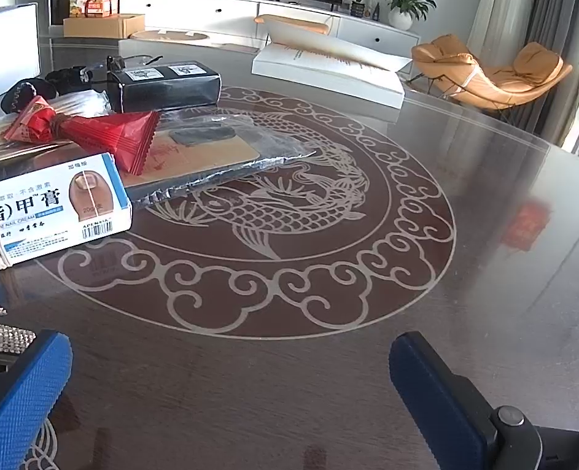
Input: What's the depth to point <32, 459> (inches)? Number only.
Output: 4.0
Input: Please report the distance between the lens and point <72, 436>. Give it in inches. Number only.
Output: 4.5
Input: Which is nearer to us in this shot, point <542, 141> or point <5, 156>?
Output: point <5, 156>
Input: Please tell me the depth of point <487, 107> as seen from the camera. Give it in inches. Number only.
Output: 71.5
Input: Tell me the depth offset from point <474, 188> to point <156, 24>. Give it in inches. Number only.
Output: 87.6
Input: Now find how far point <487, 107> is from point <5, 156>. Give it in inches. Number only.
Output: 85.4
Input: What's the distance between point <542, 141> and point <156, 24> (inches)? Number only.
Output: 114.9
